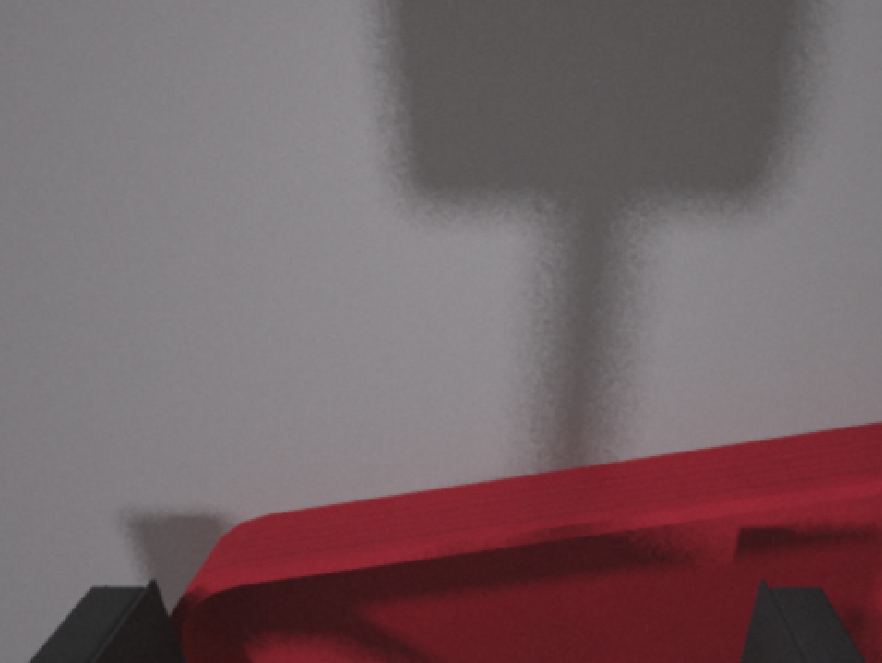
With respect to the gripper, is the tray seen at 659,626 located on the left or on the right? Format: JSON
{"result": "right"}
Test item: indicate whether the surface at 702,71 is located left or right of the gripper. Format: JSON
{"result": "right"}
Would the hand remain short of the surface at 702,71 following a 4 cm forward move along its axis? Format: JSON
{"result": false}
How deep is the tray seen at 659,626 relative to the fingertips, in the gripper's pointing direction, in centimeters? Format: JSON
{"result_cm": 1.6}
